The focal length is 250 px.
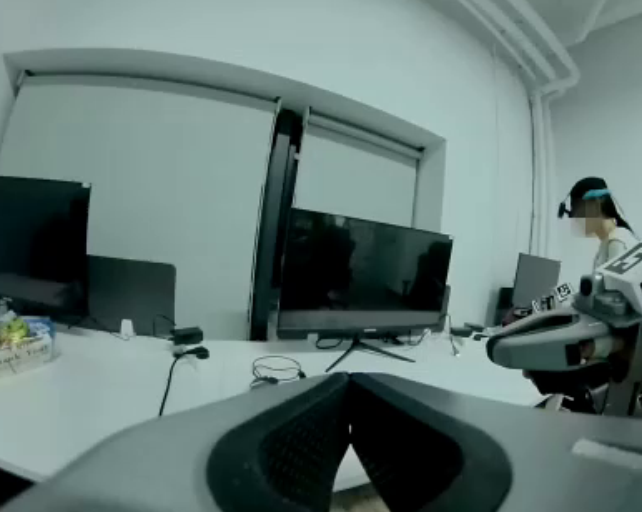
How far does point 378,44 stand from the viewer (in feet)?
3.38

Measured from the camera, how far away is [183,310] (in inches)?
37.99

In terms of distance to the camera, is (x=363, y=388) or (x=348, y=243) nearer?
(x=363, y=388)

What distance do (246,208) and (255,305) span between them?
425 mm

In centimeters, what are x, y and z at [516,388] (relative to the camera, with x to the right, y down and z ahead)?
(59.8, 42.1, 59.6)

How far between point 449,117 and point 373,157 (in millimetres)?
524

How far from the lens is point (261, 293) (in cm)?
113.6

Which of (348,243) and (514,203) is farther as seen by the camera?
(514,203)

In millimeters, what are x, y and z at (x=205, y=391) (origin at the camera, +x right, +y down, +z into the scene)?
(-278, 320, 536)

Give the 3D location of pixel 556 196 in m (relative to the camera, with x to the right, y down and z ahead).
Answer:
(1.934, -0.489, 1.534)

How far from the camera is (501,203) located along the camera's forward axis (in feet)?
4.63

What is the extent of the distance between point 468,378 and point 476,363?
0.15m

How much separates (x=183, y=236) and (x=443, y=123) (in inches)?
55.18

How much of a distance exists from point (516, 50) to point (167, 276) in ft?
8.70

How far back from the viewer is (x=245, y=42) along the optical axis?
82.4 cm

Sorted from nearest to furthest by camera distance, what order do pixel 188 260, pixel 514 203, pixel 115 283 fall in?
pixel 115 283 → pixel 188 260 → pixel 514 203

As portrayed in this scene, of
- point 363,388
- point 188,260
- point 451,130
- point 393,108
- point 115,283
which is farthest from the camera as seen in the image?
point 451,130

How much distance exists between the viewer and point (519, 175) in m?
1.51

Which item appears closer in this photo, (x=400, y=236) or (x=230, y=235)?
(x=400, y=236)

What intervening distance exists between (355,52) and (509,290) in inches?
61.76

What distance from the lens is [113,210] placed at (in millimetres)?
846

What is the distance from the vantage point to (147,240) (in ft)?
2.96

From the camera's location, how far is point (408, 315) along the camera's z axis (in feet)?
2.82
